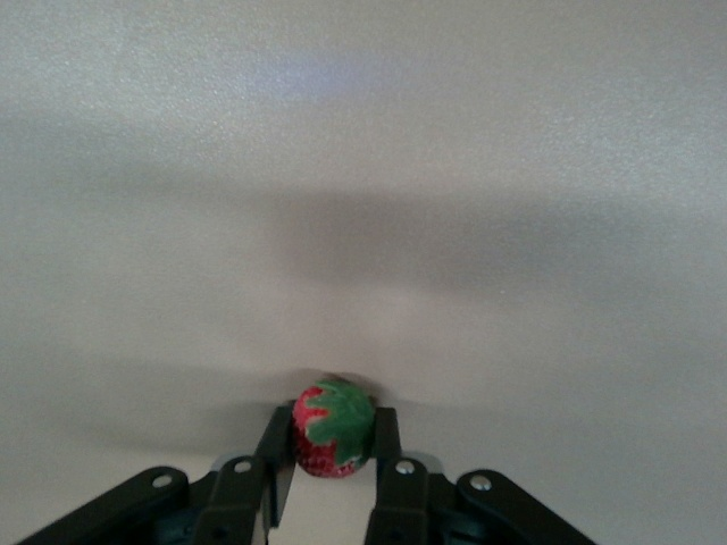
[request] Would a ruler show the strawberry as wider than 0.05 m? Yes or no?
[reply] No
